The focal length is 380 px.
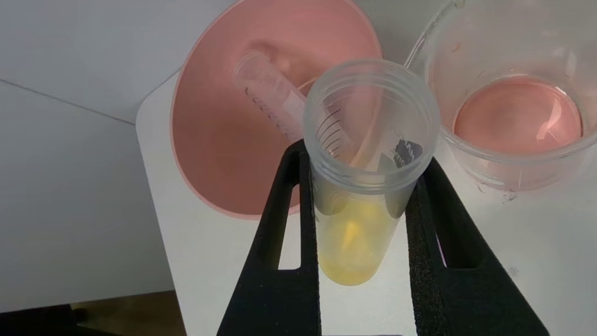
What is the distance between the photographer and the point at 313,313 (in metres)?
0.071

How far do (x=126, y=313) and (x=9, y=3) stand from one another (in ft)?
4.442

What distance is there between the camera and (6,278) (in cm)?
56.2

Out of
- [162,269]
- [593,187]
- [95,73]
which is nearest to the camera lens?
[593,187]

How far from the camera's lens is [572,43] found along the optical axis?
0.154m

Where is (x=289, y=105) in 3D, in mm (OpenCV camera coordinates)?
(-5, -44, 268)

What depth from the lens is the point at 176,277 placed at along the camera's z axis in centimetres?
34.0

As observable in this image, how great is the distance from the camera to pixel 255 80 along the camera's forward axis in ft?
0.893

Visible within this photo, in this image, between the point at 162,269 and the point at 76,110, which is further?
the point at 162,269

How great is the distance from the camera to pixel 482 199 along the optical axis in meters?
0.231

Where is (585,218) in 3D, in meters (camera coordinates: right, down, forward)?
(0.162, 0.029, 0.203)

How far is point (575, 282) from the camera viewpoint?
200mm

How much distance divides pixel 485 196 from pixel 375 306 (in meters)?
0.102

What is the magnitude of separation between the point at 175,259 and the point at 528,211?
0.921ft

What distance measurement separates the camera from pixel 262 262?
0.083 meters

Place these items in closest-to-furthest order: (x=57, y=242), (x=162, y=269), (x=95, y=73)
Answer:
(x=95, y=73) < (x=57, y=242) < (x=162, y=269)

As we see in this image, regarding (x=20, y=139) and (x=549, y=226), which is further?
(x=20, y=139)

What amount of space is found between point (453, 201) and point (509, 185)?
0.157 meters

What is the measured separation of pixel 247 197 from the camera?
0.255 meters

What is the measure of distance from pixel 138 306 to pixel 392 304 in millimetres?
1341

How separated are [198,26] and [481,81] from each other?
24.2 centimetres

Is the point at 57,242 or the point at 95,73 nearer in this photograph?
the point at 95,73

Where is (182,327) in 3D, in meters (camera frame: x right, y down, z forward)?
(-0.369, 0.512, 1.257)
